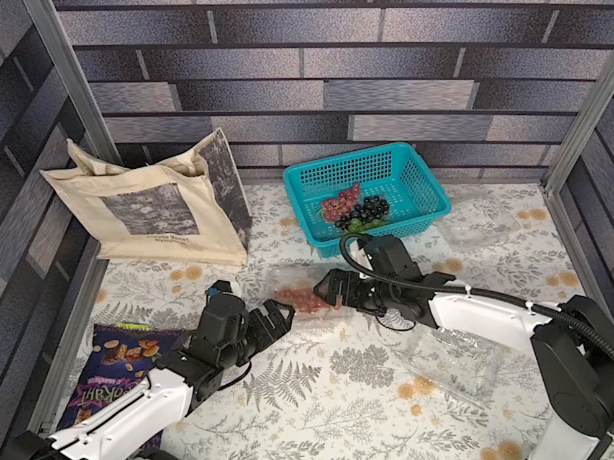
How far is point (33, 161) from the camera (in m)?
0.89
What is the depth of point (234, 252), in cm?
106.0
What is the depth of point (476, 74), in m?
1.04
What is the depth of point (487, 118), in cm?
113.1
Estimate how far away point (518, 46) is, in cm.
98.2
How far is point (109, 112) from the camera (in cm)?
109.7
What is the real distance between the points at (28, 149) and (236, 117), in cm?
45.6
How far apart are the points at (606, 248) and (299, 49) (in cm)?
84.0
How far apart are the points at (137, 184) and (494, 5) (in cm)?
80.1
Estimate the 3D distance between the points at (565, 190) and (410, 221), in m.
0.53
